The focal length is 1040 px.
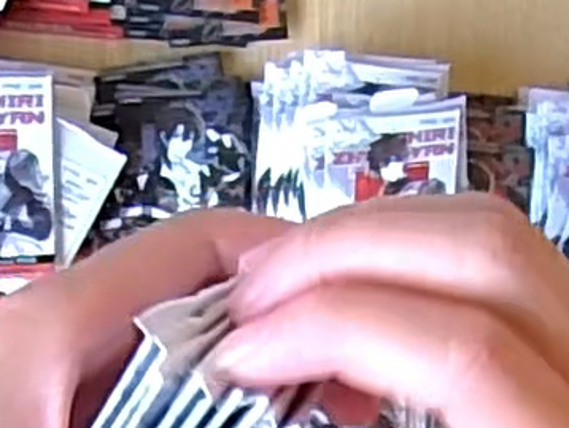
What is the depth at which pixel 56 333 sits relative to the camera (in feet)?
0.711

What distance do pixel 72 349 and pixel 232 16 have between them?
1.301 ft

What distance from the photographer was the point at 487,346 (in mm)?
171

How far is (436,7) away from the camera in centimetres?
62.1

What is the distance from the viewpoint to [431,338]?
17.3cm

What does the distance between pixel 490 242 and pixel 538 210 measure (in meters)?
0.433

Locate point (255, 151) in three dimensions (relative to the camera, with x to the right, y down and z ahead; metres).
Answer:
(-0.017, -0.035, 0.582)

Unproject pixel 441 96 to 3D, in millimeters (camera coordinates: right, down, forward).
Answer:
(84, -64, 568)

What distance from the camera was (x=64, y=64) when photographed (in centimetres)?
57.2

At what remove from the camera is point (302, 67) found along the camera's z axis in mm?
561

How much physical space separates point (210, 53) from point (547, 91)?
0.631 ft

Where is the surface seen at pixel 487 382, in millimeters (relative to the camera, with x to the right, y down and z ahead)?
(33, 27, 172)

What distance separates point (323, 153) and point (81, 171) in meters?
0.128

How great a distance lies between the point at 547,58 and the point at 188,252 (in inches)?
17.37

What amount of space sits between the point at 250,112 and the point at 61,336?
0.380 meters

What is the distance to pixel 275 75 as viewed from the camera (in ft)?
1.867

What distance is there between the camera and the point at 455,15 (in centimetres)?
62.4

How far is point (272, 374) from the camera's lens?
187mm
